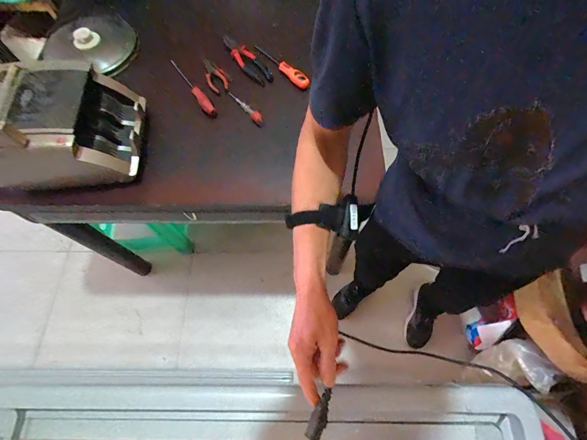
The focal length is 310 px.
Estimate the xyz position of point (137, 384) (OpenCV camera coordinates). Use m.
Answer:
(-0.568, 0.600, 1.127)

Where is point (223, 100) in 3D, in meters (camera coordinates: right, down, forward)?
(-0.194, -0.330, 0.852)

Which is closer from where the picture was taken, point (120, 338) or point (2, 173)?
point (2, 173)

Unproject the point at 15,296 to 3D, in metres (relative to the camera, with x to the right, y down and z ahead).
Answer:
(-1.202, 0.332, 1.336)

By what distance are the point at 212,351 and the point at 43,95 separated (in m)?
1.010

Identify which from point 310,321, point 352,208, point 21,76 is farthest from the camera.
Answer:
point 21,76

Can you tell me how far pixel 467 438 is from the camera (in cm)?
50.0

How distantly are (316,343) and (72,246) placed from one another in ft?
4.552

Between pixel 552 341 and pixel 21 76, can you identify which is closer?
pixel 21 76

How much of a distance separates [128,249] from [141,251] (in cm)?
4.9

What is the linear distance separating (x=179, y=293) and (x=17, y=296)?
69.9 cm

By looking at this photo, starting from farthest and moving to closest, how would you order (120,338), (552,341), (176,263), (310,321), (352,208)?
(176,263) > (120,338) > (552,341) > (352,208) > (310,321)

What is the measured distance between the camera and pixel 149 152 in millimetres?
727

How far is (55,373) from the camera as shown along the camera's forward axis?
1.078 metres

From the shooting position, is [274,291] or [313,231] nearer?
[313,231]

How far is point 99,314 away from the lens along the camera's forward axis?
4.115 ft

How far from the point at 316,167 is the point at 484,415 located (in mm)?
487

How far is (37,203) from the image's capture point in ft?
2.270

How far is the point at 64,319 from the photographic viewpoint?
4.086 feet

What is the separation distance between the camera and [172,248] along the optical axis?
4.397 ft

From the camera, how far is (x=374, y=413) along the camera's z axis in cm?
50.9

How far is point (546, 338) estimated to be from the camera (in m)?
0.812

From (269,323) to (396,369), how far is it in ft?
1.751
